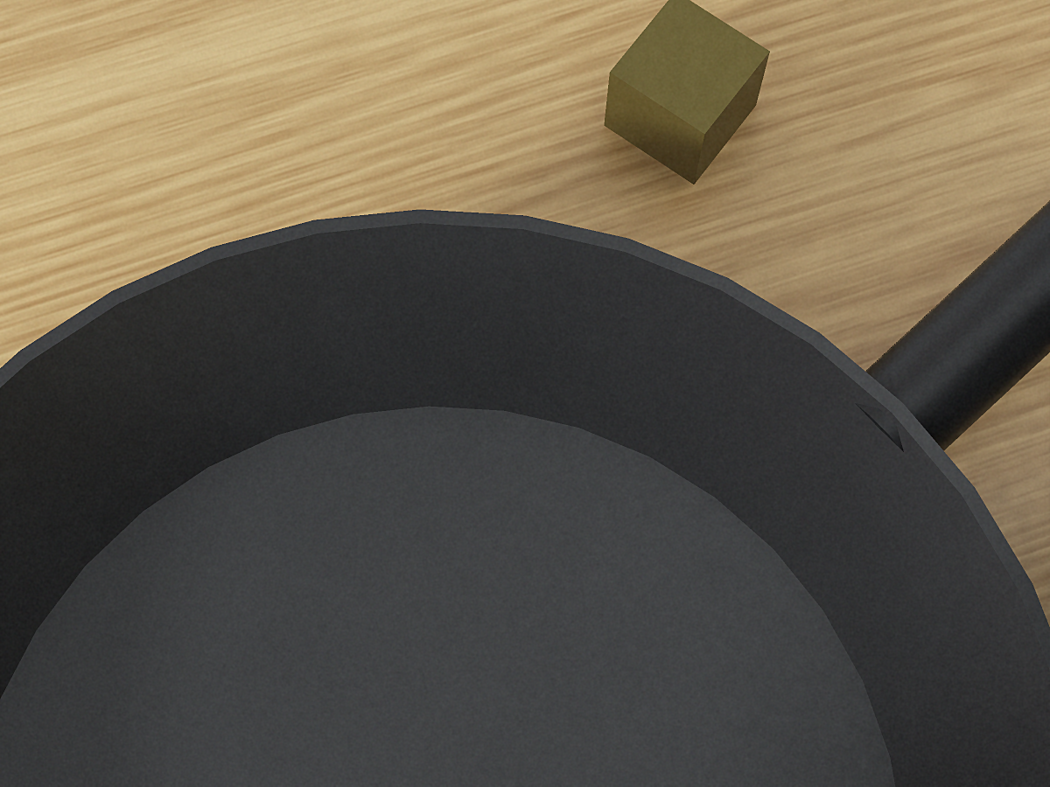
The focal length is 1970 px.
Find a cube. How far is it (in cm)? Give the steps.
Pixel: (684, 87)
Endpoints: (642, 149), (725, 23)
Size in the image = √((725 - 642)² + (149 - 23)²) = 151 px
Actual size ≈ 3.4 cm
Distance from the camera = focal length · actual size / size in the image = 1970 · 3.4 / 151 = 44.4 cm
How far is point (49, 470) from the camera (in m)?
0.391
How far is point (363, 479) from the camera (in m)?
0.414
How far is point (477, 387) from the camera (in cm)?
41.5
